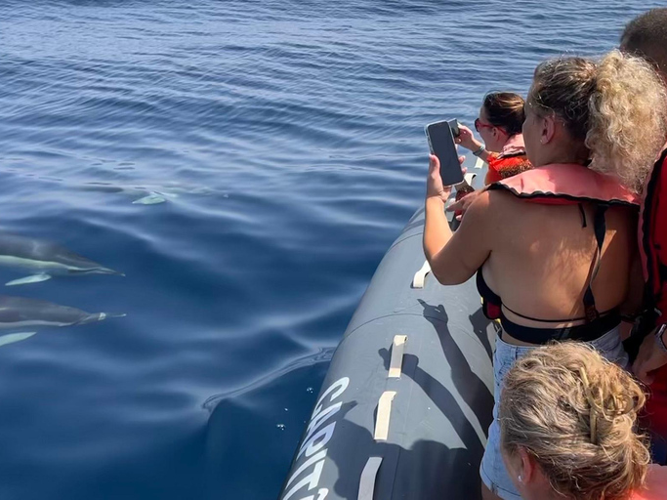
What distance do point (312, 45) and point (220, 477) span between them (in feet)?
39.8

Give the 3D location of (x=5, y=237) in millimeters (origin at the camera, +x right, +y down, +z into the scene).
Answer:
(-2803, -104, 6736)

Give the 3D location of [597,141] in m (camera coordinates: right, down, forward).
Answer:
(0.84, -0.35, 2.49)

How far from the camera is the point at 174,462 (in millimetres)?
4040

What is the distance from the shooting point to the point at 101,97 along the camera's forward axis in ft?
39.1

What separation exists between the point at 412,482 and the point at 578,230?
3.51 ft

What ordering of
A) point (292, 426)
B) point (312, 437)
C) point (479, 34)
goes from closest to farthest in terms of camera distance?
1. point (312, 437)
2. point (292, 426)
3. point (479, 34)

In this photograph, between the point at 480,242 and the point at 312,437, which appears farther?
the point at 312,437

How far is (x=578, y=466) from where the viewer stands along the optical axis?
1.79 m

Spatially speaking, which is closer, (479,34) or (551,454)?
(551,454)

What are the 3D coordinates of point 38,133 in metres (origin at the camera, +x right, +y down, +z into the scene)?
(-3.91, -1.55, 10.46)

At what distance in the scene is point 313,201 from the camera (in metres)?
7.54

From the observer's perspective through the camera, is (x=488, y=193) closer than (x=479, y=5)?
Yes

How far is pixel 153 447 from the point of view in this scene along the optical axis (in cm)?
412

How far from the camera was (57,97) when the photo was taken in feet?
39.6

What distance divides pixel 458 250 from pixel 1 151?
8.49 m

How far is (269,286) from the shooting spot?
5.84 meters

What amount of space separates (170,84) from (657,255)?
11008 mm

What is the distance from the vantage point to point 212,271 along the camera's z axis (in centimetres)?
606

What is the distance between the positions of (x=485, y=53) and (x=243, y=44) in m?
4.65

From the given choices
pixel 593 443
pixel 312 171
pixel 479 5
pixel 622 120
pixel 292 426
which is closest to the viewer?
pixel 593 443

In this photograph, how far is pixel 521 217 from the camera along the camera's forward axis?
2.47m

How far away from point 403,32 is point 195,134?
7.15m
